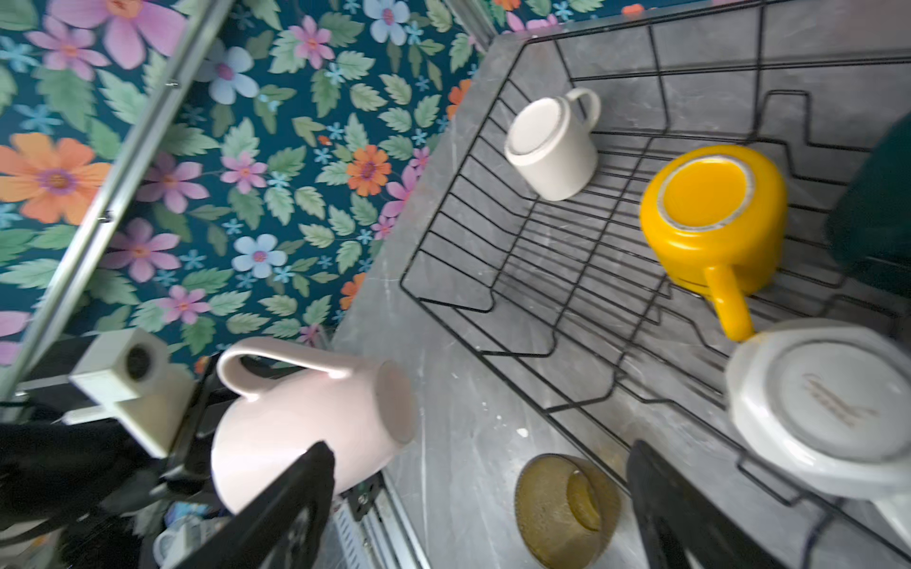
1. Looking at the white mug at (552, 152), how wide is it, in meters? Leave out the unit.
0.100
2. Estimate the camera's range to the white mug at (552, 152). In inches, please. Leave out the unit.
13.2
